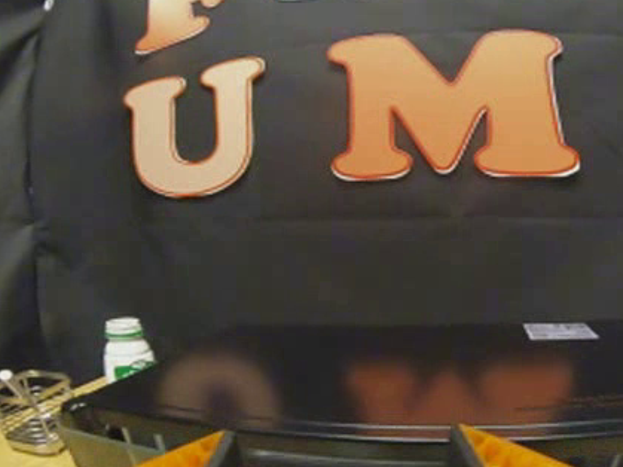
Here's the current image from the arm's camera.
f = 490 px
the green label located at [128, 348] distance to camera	54 cm
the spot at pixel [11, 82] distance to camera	95 cm
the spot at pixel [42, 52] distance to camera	99 cm
